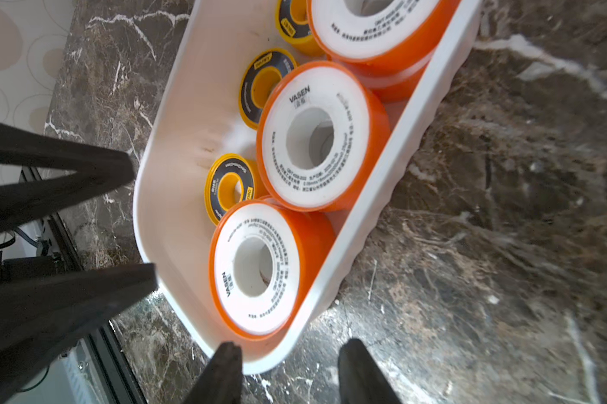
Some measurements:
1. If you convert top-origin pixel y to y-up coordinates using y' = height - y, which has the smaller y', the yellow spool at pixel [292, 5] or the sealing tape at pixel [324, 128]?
the sealing tape
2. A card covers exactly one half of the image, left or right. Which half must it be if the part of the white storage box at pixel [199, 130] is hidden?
left
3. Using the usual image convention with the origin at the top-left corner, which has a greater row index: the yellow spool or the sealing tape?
the sealing tape
